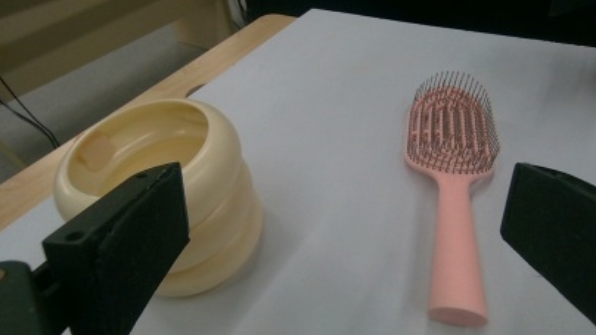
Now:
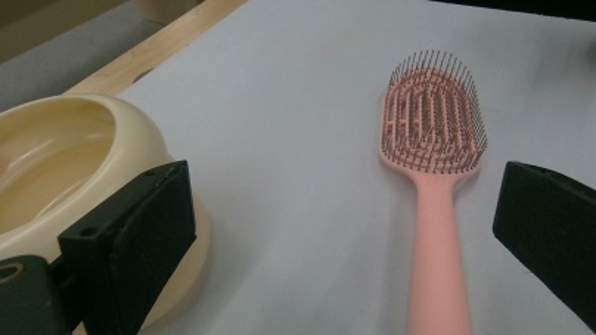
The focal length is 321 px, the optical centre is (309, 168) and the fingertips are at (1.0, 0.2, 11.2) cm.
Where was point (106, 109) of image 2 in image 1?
[198, 110]
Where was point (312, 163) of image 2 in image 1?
[346, 164]
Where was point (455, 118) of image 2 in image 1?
[471, 128]
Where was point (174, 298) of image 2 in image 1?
[231, 269]
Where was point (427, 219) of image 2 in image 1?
[447, 209]
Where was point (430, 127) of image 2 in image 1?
[449, 136]
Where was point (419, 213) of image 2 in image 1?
[439, 208]
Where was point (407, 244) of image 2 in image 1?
[430, 232]
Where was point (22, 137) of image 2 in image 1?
[125, 133]
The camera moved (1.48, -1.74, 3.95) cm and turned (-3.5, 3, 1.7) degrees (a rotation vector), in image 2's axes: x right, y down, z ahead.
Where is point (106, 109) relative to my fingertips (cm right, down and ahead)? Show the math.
Same point in image 1: (198, 110)
Lens distortion: small
Corrected for the turn = (198, 110) rotated by (3.5, -3, -1.7) degrees = (175, 92)
Disparity in x = 175 - 106 = 69 px
Pixels from centre = 175 - 309 = -134 px
Depth = (focal length × move right - pixels from centre × move ahead) / disparity = (321 × 1.48 - (-134) × 3.95) / 69 = (475.08 - (-529.3)) / 69 = 1004.38 / 69 = 14.6 cm
Right of the camera = (x - centre x) × depth / focal length = (106 - 309) × 14.6 / 321 = -9.2 cm
Down from the camera = (y - centre y) × depth / focal length = (109 - 168) × 14.6 / 321 = -2.7 cm
Offset = (right, down, depth) - fingertips = (-9.2, -2.7, 14.6) - (1.0, 0.2, 11.2) = (-10.2, -2.9, 3.4) cm
Between the fingers? no
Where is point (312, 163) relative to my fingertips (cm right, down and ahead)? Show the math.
Same point in image 1: (346, 164)
Lens distortion: small
Corrected for the turn = (346, 164) rotated by (3.5, -3, -1.7) degrees = (329, 144)
Disparity in y = 144 - 163 = -19 px
Pixels from centre = 144 - 168 = -24 px
Depth = (focal length × move down - pixels from centre × move ahead) / disparity = (321 × (-1.74) - (-24) × 3.95) / (-19) = (-558.54 - (-94.8)) / (-19) = -463.74 / (-19) = 24.4 cm
Right of the camera = (x - centre x) × depth / focal length = (312 - 309) × 24.4 / 321 = 0.2 cm
Down from the camera = (y - centre y) × depth / focal length = (163 - 168) × 24.4 / 321 = -0.4 cm
Offset = (right, down, depth) - fingertips = (0.2, -0.4, 24.4) - (1.0, 0.2, 11.2) = (-0.8, -0.6, 13.2) cm
Between the fingers? no
